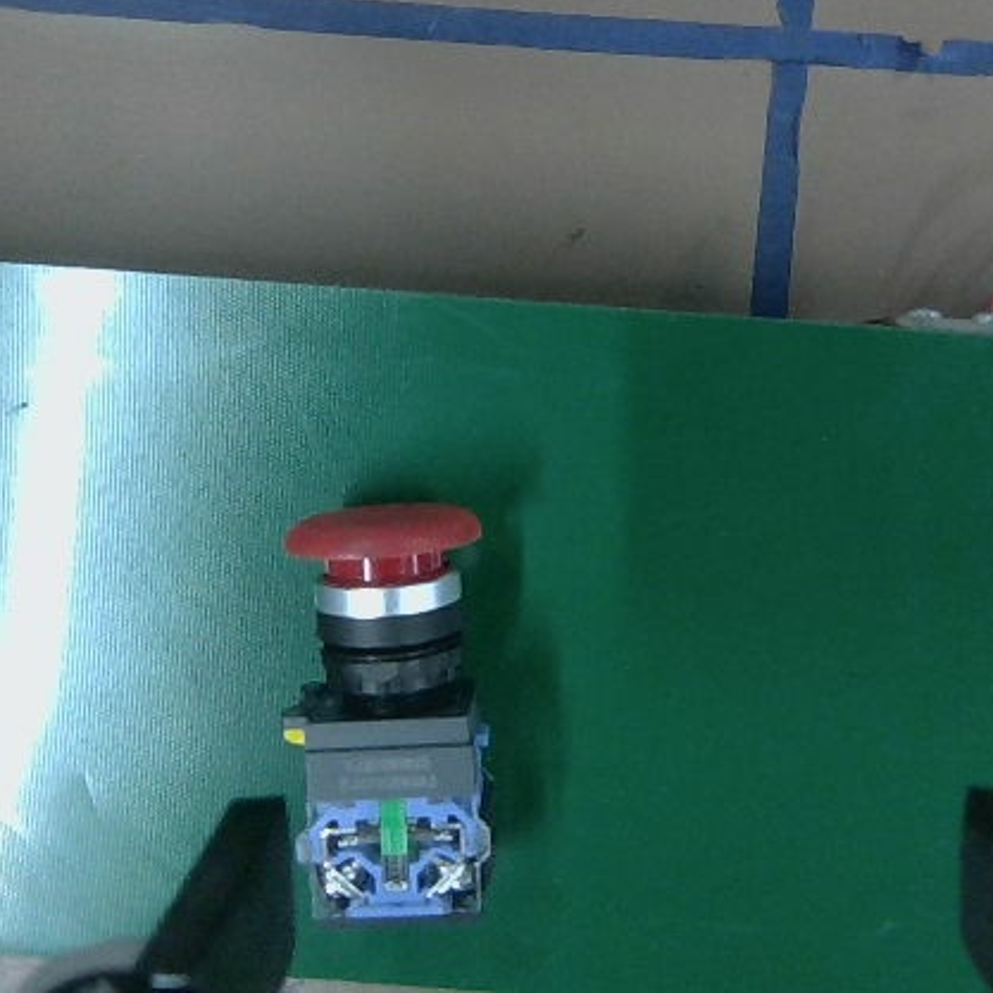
gripper move toward the red-capped button at <377, 546>:
left 0.043 m; up 0.027 m; forward 0.057 m
